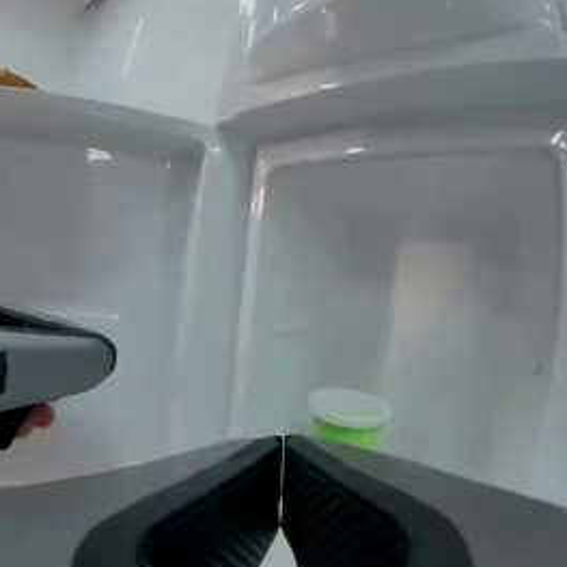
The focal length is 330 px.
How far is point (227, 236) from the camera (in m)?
0.27
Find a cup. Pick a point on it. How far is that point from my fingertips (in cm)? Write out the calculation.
Where the fingertips would meet: at (266, 433), depth ≈ 10.7 cm
Cup: at (350, 421), depth ≈ 23.7 cm
Ahead = object depth - fingertip depth = 23.7 - 10.7 = 13.0 cm
Right of the fingertips ≈ 5.6 cm
Down from the fingertips ≈ 5.6 cm
Total distance = sqrt(ahead^2 + right^2 + down^2) = sqrt(13.0^2 + 5.6^2 + 5.6^2) = 15.2 cm
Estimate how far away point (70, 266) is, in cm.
24.6
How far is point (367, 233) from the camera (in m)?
0.37
